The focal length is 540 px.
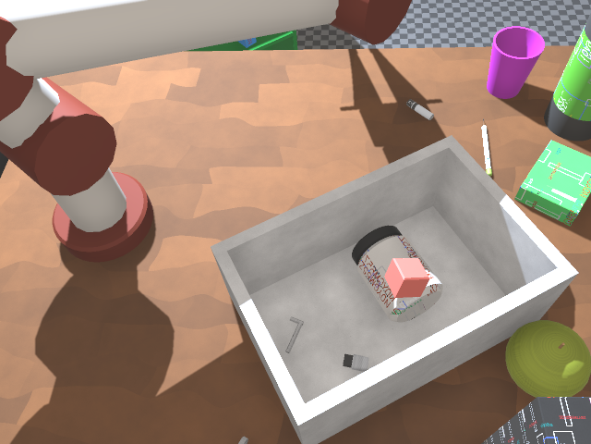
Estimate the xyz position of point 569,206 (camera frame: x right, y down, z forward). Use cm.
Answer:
(33.4, -1.9, 66.1)

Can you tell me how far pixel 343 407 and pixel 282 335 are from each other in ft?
0.504

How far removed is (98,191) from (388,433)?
0.423 meters

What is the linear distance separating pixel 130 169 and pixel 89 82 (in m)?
0.213

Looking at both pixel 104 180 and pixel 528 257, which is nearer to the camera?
pixel 528 257

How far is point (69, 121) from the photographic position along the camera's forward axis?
52.4 cm

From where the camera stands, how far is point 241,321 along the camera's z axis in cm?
63.8

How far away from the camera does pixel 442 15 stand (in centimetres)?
214.4

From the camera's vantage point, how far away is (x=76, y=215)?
64.5cm

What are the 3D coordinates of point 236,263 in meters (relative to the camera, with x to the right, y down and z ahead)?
(-0.064, 0.045, 0.580)

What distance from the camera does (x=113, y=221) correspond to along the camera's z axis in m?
0.677

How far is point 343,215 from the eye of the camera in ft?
2.003

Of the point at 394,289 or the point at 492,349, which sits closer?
the point at 394,289

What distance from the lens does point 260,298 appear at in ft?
2.129

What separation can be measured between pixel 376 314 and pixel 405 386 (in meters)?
0.104

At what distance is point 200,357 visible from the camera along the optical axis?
0.617 meters
